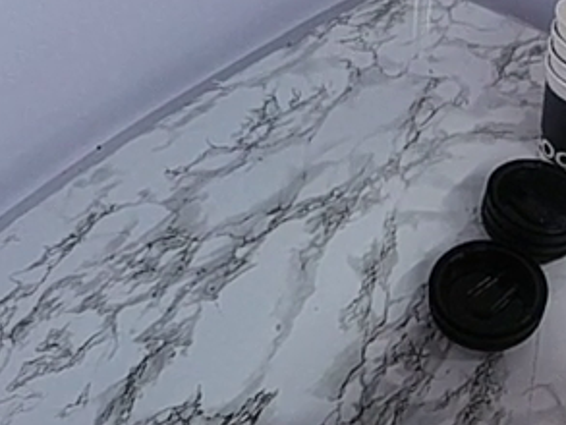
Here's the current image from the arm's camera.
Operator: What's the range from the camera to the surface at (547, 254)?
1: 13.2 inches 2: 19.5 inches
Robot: 2
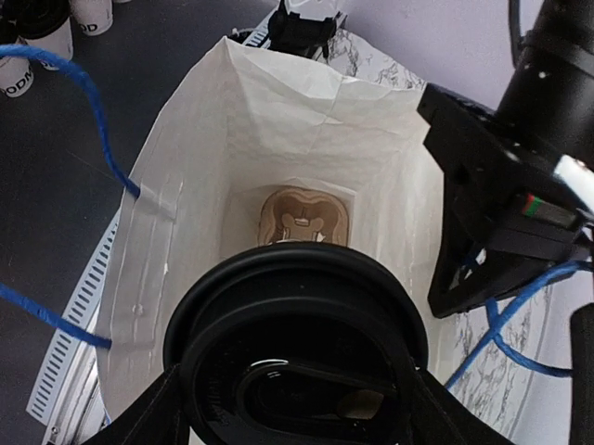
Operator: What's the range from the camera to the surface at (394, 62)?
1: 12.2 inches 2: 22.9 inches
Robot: 2
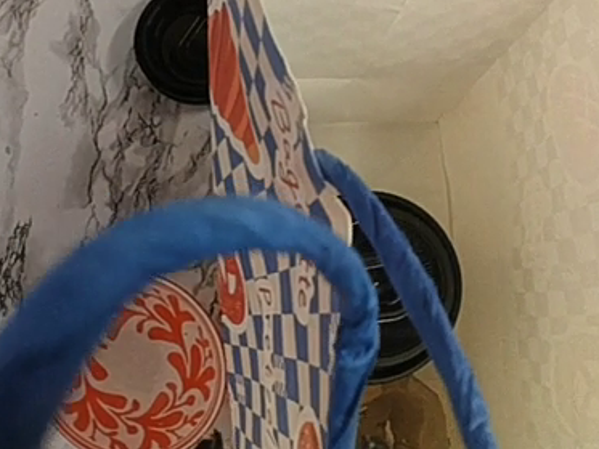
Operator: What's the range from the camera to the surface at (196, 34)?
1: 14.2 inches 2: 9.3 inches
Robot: 1
